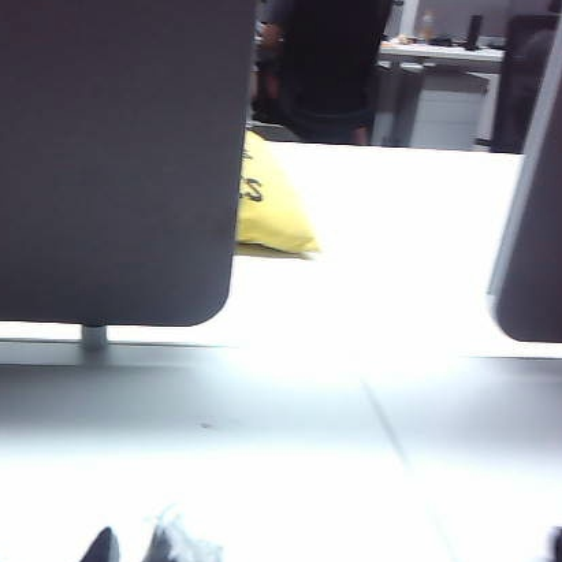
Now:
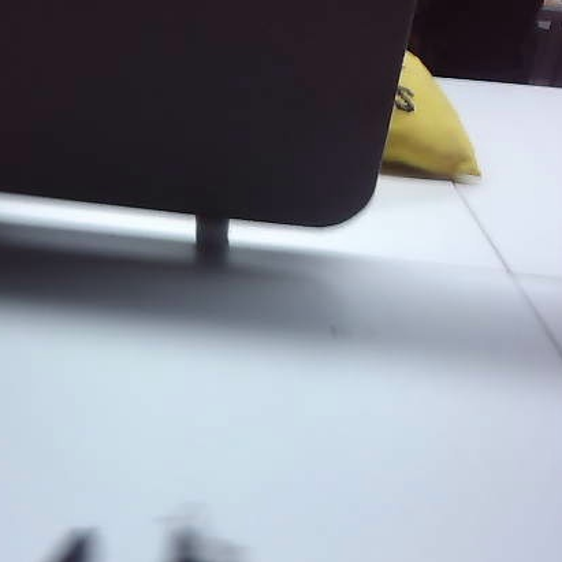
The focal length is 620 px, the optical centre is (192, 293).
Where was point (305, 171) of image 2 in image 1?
[170, 282]
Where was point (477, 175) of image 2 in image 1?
[320, 253]
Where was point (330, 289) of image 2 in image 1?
[200, 381]
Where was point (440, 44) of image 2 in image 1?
[295, 88]
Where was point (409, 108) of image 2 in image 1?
[259, 198]
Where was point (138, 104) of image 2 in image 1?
[18, 235]
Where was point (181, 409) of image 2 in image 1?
[76, 523]
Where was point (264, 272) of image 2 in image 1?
[143, 370]
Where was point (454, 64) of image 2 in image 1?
[308, 106]
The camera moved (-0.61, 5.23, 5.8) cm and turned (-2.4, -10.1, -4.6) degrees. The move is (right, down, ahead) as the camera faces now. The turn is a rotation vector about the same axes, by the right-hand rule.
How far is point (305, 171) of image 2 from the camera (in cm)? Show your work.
Match in image 1: (170, 282)
Lens distortion: small
With the camera's turn undone = (170, 282) rotated by (2.4, 10.1, 4.6) degrees = (282, 258)
Parallax in y = 258 - 171 = 87 px
Pixels from centre = 258 - 293 = -35 px
Depth = (focal length × move down - pixels from centre × move ahead) / parallax = (620 × 5.23 - (-35) × 5.8) / 87 = (3242.6 - (-203)) / 87 = 3445.6 / 87 = 39.6 cm
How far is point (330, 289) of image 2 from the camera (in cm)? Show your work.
Match in image 1: (200, 381)
Lens distortion: small
With the camera's turn undone = (200, 381) rotated by (2.4, 10.1, 4.6) degrees = (304, 361)
Parallax in y = 361 - 289 = 72 px
Pixels from centre = 361 - 293 = 68 px
Depth = (focal length × move down - pixels from centre × move ahead) / parallax = (620 × 5.23 - 68 × 5.8) / 72 = (3242.6 - 394.4) / 72 = 2848.2 / 72 = 39.6 cm
